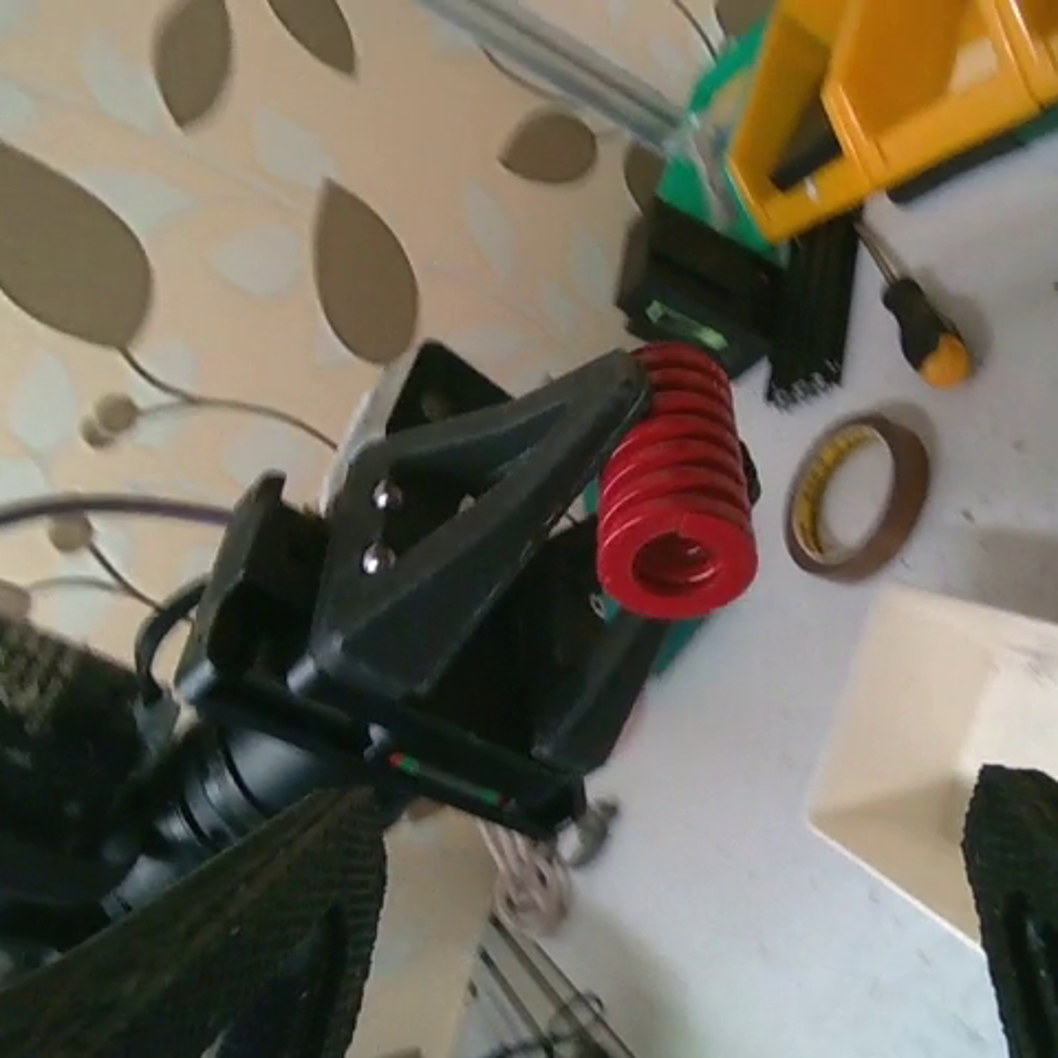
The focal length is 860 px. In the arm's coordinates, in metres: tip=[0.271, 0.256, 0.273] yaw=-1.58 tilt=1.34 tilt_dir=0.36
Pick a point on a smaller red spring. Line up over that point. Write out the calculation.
Smaller red spring: at (679, 556)
Going straight down, the gripper lands: right of the image
Gap right in the image ≈ -0.031 m
Gap up in the image ≈ 0.065 m
Image right, in the arm's axes = (cos(yaw), sin(yaw)) = (cos(-1.58), sin(-1.58)) = (-0.009, -1.000)
Image up, in the arm's axes = (-sin(yaw), cos(yaw)) = (1.000, -0.009)
Move = gap right · image right + gap up · image up = -0.031 · (-0.009, -1.000) + 0.065 · (1.000, -0.009) = (0.065, 0.030) m
Target = tip + move = (0.271, 0.256) + (0.065, 0.030) = (0.336, 0.286) m
Length of the move = √(0.065² + 0.030²) = 0.072 m
Already lined up (within 0.02 m)? 0.072 ≥ 0.02, so no
